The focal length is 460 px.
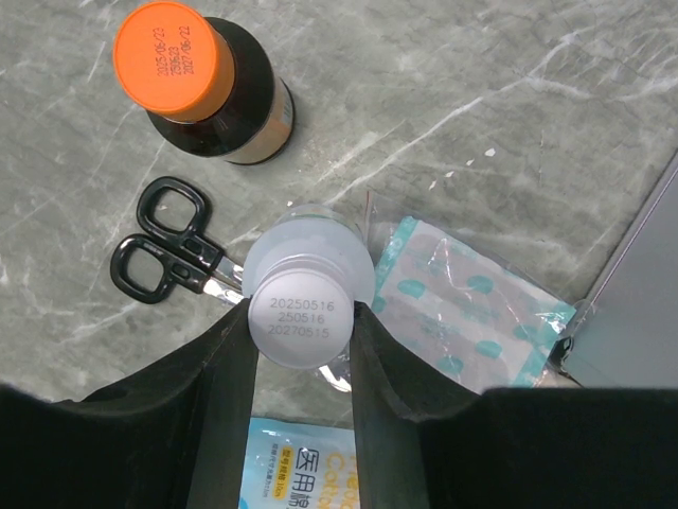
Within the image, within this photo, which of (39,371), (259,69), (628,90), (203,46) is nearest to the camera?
(203,46)

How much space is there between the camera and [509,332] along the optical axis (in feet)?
0.692

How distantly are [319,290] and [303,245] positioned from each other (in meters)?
0.026

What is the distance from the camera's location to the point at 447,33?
0.206m

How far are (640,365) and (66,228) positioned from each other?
0.255m

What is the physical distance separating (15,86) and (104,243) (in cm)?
8.6

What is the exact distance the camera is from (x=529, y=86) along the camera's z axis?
208 mm

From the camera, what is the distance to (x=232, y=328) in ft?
0.373

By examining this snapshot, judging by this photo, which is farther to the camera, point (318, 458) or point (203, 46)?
point (318, 458)

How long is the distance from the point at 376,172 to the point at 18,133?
17.6cm

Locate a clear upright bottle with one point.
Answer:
(303, 308)

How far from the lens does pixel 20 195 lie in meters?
0.221

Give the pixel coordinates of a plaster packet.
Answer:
(457, 308)

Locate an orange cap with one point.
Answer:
[202, 80]

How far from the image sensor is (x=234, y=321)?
0.392 feet

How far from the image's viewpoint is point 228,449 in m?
0.097

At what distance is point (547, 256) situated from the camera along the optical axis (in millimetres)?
218

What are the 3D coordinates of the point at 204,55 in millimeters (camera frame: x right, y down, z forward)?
(-34, -51, 116)

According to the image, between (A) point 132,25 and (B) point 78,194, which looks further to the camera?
(B) point 78,194

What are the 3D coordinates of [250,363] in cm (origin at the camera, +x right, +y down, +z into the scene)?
(-2.4, 3.0, 12.5)
